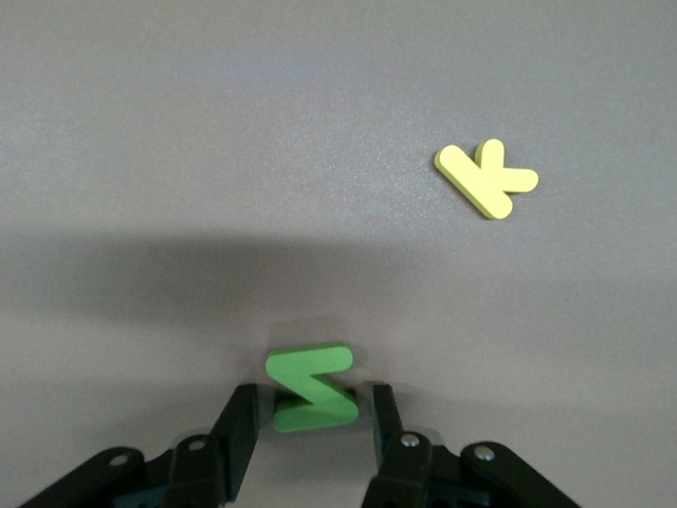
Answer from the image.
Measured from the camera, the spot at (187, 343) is 151 mm away.
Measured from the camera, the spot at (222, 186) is 147 mm away.
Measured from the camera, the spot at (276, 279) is 151 mm away.
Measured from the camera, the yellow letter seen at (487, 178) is 144 mm away.
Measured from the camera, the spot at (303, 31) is 144 mm away.
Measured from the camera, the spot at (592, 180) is 154 mm away.
